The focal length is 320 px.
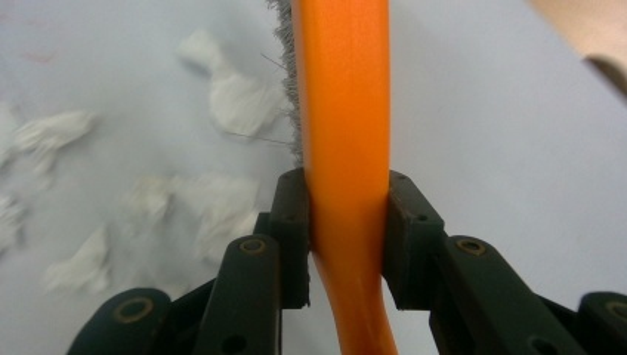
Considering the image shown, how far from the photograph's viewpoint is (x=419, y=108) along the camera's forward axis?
0.199m

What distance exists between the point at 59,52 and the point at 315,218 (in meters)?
0.211

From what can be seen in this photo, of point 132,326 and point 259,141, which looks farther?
point 259,141

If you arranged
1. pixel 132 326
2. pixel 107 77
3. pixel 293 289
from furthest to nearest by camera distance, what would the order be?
pixel 107 77, pixel 293 289, pixel 132 326

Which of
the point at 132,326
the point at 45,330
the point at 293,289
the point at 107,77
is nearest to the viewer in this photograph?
the point at 132,326

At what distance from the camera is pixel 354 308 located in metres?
0.094

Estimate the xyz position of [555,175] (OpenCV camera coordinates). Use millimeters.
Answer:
(149, -2, 194)

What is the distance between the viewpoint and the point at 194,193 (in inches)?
7.29

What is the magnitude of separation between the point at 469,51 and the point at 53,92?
26.1 cm

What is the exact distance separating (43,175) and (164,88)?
0.085 m

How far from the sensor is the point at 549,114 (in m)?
0.201

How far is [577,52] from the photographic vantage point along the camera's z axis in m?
0.209

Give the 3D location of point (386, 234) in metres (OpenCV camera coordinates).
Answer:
(0.021, 0.016, 0.089)

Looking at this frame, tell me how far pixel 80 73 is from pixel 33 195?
0.256 feet

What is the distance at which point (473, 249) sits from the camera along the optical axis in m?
0.071

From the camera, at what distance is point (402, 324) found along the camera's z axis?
6.99 inches

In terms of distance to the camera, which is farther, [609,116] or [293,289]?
[609,116]

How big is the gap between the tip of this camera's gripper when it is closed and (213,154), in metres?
0.105

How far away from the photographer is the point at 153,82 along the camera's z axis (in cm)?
19.7

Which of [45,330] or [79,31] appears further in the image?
[79,31]

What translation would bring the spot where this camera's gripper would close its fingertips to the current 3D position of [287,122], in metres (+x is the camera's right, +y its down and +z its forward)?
(-0.024, -0.042, 0.080)

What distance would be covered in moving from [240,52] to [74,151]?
115 mm

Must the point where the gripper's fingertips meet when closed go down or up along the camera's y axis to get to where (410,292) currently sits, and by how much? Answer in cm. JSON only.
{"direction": "down", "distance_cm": 2.0}

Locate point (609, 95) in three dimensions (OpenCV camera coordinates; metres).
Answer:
(0.191, -0.053, 0.204)

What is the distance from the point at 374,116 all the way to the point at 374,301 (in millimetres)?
53

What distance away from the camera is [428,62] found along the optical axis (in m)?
0.205

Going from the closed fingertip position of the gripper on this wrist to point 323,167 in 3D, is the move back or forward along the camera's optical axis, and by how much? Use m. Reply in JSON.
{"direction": "back", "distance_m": 0.027}
